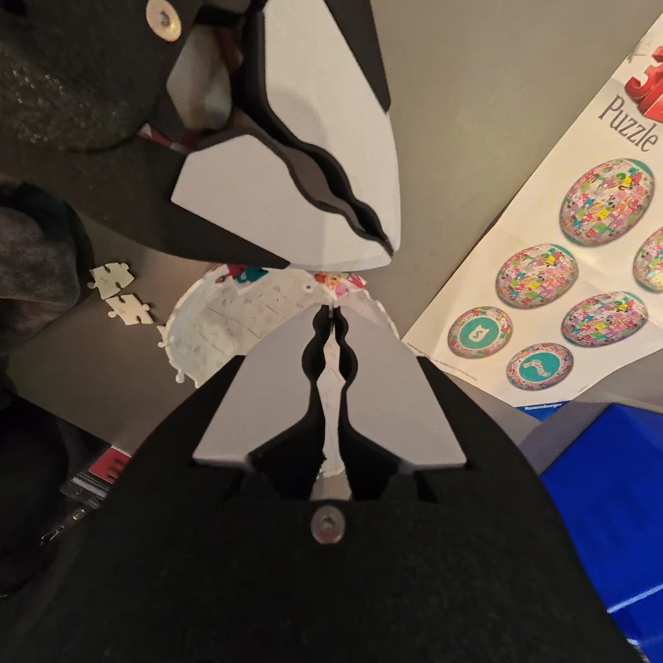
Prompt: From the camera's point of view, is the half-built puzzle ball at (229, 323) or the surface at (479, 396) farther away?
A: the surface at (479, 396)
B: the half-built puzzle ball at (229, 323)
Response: A

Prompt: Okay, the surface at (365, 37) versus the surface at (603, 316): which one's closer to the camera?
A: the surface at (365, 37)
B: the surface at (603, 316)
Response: A

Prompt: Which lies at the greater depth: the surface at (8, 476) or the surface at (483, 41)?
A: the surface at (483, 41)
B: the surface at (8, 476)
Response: B

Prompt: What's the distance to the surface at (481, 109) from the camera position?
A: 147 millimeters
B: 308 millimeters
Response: A

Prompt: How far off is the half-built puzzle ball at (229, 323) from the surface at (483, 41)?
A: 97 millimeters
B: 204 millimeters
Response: B

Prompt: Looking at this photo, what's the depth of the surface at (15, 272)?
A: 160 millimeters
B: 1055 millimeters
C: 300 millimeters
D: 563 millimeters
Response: A

